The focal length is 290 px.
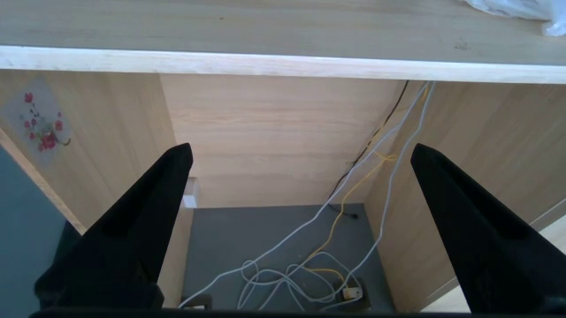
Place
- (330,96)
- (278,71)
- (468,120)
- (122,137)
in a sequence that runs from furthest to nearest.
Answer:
(330,96) > (468,120) > (122,137) > (278,71)

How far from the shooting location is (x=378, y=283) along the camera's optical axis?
109.6 centimetres

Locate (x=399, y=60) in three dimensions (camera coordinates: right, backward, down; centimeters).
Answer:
(9.2, -23.5, -8.5)

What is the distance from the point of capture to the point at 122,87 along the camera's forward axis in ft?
1.77

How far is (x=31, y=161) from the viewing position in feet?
1.04

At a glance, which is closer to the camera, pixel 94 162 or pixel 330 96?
pixel 94 162

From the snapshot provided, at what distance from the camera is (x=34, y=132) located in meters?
0.32

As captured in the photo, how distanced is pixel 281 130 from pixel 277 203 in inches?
15.91

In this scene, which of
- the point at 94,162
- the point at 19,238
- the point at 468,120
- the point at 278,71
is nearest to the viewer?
the point at 278,71

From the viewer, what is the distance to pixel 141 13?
262mm

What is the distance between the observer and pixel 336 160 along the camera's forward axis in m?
1.08

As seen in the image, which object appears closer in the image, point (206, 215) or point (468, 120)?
point (468, 120)

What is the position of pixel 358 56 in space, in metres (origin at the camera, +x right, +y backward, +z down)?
(0.059, -0.233, -0.087)

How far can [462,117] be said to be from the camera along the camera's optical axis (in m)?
0.72

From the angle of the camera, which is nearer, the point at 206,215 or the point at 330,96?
the point at 330,96

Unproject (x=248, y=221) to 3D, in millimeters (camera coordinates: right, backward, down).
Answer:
(-141, -1208, 221)

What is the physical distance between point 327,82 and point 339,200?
584 millimetres

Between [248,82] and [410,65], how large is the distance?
0.62 metres

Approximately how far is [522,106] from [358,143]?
494 mm

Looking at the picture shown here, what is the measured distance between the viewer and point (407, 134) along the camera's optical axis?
37.22 inches

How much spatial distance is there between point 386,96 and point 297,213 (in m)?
0.59

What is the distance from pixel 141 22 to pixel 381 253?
3.652ft

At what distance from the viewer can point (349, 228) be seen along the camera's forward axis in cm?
121.3
